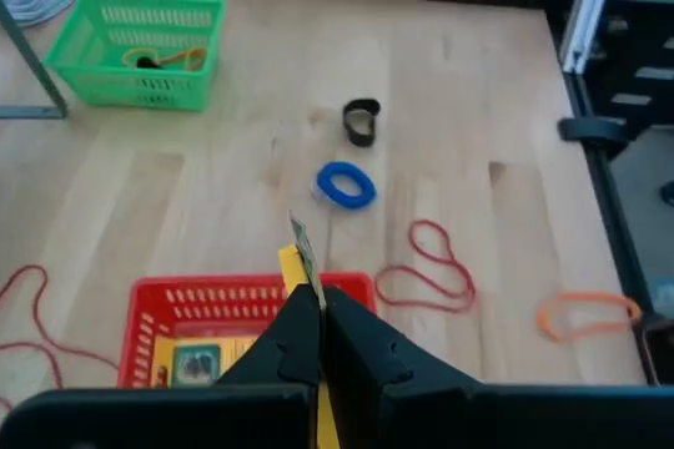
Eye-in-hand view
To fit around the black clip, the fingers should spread 3.0 centimetres.
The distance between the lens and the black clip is 39.8 centimetres.
